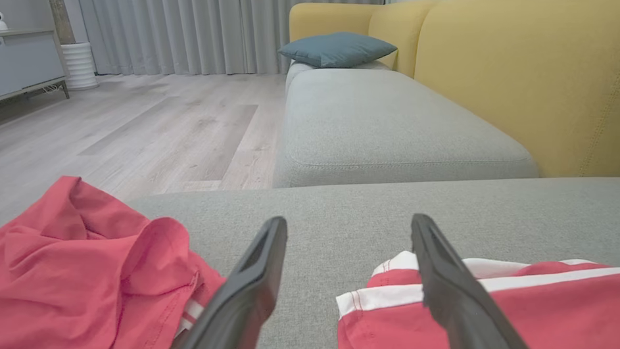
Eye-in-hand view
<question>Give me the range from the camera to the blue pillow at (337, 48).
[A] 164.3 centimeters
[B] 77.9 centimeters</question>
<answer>[A] 164.3 centimeters</answer>
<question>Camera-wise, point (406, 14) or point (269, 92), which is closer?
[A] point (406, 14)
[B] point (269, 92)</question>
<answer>[A] point (406, 14)</answer>
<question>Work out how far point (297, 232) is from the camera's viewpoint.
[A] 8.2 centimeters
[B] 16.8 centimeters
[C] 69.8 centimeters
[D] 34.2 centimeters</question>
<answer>[D] 34.2 centimeters</answer>
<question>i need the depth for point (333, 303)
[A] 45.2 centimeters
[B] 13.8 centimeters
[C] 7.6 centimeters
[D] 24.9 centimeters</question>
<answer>[D] 24.9 centimeters</answer>
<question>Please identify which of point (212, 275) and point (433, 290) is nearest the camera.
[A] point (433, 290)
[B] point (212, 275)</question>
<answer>[A] point (433, 290)</answer>
